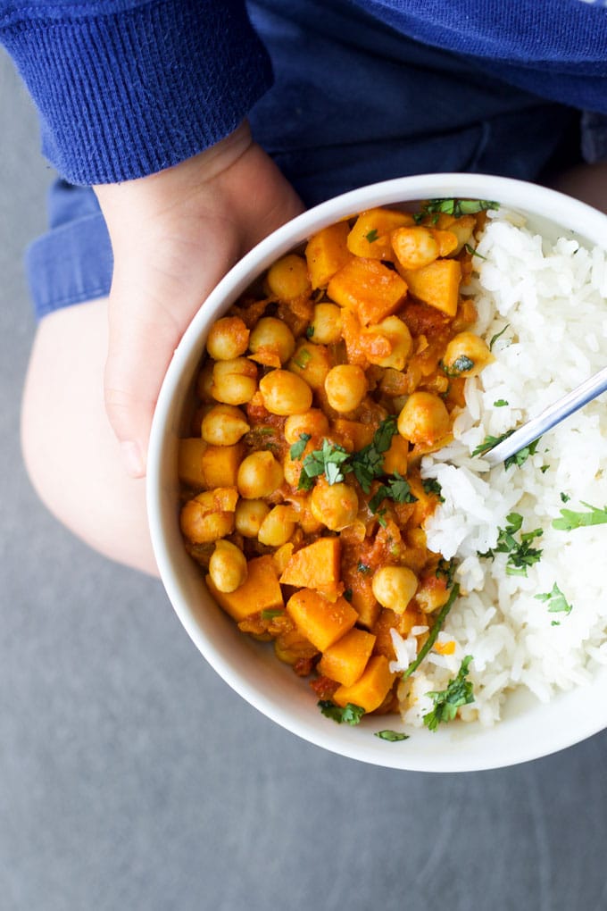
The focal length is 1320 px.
Prompt: If I drew a straight line from the chopped cilantro at (x=433, y=632) to the sweet potato chunk at (x=368, y=289), how long would it be? Report lengths in centimetres.
Response: About 9 centimeters.

Prompt: How much distance separates the camera from the chopped cilantro at (x=433, y=632)? Report lengths in centimetres.
Response: About 36 centimeters.

Prompt: What's the grasp width for the sweet potato chunk at (x=368, y=289)? Report lengths in centimetres.
Response: About 2 centimeters.

Prompt: Determine the length of the chopped cilantro at (x=433, y=632). Report lengths in centimetres.
Response: About 3 centimeters.

